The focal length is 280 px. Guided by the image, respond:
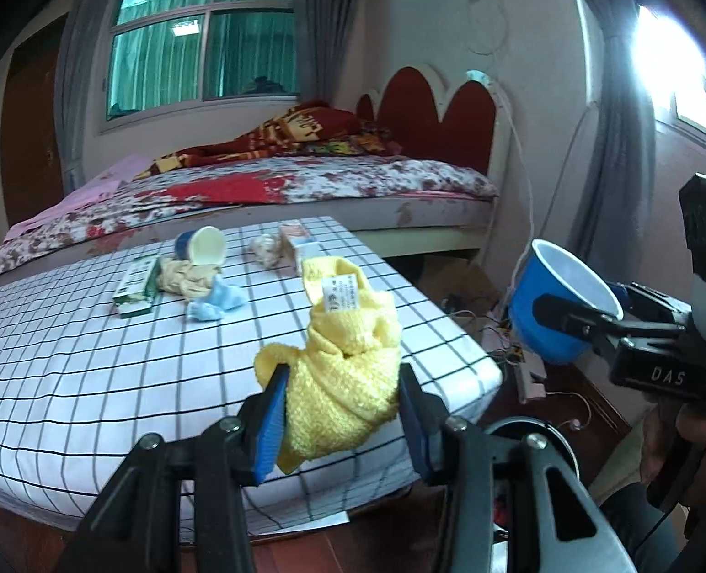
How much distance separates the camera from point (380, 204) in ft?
2.507

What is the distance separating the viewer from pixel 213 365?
240mm

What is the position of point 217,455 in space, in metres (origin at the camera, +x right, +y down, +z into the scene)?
(-0.035, 0.044, 0.058)

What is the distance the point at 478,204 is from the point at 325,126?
2.908ft

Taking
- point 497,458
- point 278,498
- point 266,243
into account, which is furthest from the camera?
point 266,243

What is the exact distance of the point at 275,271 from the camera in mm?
405

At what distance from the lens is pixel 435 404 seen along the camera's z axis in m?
0.085

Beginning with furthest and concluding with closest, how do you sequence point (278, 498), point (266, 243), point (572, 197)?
point (572, 197)
point (266, 243)
point (278, 498)

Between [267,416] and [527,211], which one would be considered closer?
[267,416]

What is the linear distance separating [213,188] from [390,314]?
2.135ft

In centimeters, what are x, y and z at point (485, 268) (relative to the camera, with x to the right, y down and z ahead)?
(57.2, -8.0, 110.9)

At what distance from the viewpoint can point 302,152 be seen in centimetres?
134.3

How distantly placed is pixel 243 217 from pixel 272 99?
165.3 centimetres

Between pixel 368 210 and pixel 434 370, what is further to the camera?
pixel 368 210

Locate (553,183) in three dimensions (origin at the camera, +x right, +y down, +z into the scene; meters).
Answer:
(0.690, -0.359, 0.730)

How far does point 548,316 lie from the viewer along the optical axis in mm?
121

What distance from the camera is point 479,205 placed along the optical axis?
92.9cm

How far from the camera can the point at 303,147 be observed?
134.5cm

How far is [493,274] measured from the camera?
42.46 inches

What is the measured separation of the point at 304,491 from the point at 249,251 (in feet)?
1.286

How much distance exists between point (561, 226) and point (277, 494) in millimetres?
1024

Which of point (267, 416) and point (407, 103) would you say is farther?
point (407, 103)

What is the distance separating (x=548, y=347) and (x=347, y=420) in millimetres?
125
